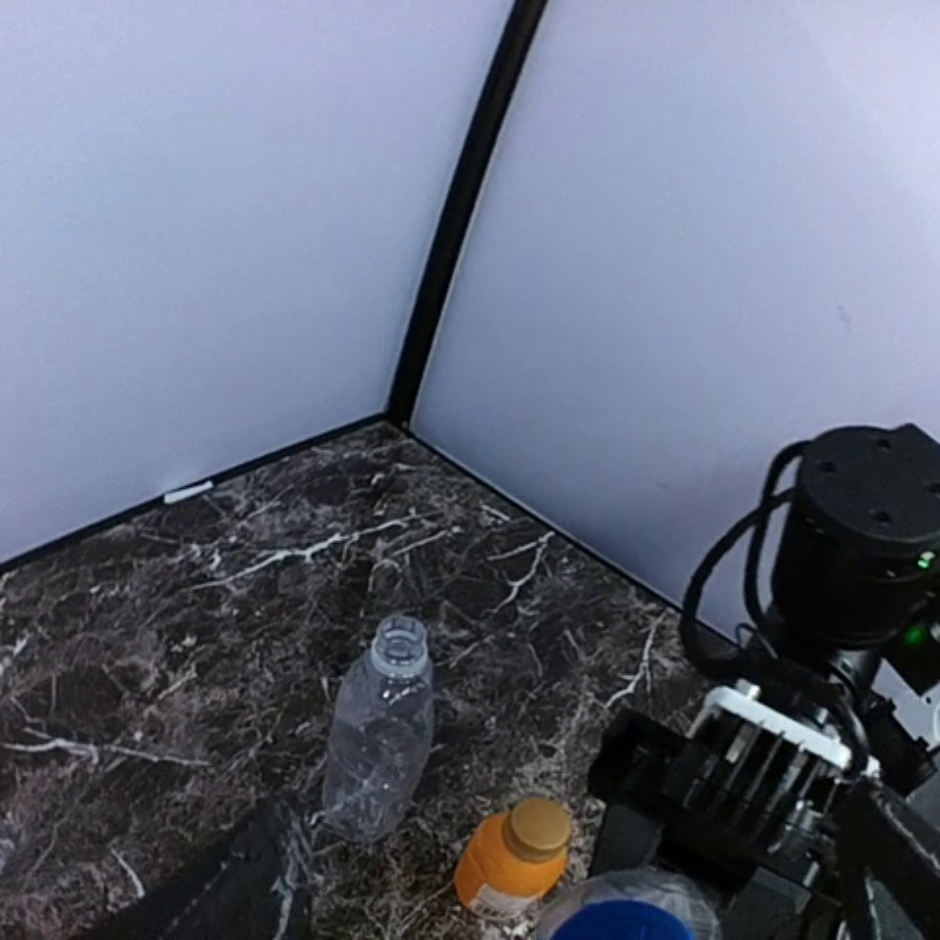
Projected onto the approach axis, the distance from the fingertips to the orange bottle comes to 177mm.
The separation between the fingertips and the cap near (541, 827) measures 321mm.
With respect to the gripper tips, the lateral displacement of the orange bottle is 33mm left.
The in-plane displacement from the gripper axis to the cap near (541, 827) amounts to 16mm left and 259mm down.
